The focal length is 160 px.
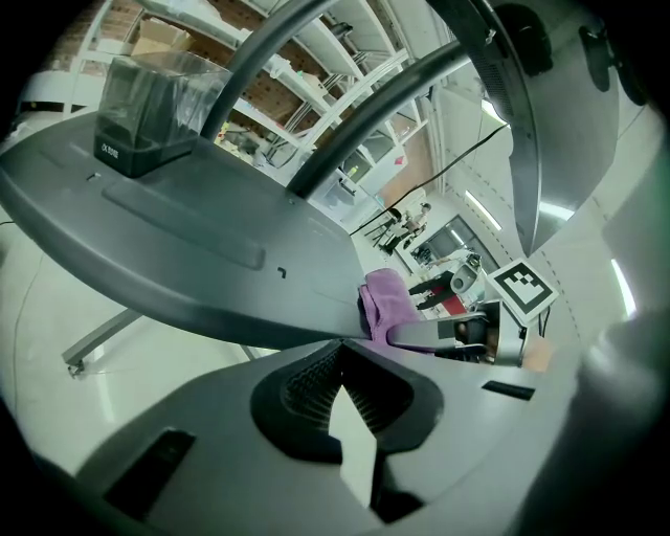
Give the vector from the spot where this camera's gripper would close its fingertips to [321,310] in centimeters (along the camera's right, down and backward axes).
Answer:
(-2.3, -0.9, -3.8)

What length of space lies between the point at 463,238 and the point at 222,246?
6118mm

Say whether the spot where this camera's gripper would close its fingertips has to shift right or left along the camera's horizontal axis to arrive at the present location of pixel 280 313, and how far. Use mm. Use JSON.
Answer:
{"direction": "left", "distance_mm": 52}

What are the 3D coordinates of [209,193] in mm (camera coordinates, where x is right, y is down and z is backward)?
(-126, -70, -124)

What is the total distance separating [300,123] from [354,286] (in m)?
2.240

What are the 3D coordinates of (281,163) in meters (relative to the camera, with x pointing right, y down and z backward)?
(-0.726, -1.297, -1.782)

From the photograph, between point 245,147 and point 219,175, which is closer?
point 219,175

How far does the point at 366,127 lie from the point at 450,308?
10.273 feet

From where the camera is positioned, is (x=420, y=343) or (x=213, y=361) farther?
(x=213, y=361)

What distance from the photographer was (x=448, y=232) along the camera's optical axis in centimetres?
461.8

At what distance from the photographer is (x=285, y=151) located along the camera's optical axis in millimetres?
1739

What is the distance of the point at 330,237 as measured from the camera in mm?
256

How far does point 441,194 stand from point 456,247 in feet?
6.190

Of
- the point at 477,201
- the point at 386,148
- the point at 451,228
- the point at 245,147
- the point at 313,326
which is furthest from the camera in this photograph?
the point at 451,228

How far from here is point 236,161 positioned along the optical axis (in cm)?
18.4

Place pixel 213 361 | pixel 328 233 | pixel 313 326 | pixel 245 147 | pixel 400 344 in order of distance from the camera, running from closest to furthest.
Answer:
pixel 313 326 < pixel 400 344 < pixel 328 233 < pixel 213 361 < pixel 245 147

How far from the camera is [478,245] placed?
13.584 ft

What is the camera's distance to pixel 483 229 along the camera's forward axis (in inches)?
156.93

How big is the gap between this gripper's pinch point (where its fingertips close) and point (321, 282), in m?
0.076

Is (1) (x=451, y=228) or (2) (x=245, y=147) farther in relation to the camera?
(1) (x=451, y=228)

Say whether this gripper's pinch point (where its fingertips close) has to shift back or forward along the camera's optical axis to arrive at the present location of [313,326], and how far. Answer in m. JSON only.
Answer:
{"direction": "forward", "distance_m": 0.022}

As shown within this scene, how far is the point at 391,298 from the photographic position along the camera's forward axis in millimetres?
194

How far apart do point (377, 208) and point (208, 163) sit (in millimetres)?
3226

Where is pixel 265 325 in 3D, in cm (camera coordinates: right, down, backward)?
(-5.1, 4.3, -10.2)

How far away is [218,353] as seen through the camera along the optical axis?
48.9 cm

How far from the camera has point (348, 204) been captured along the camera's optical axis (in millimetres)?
1157

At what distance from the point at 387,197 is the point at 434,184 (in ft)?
6.692
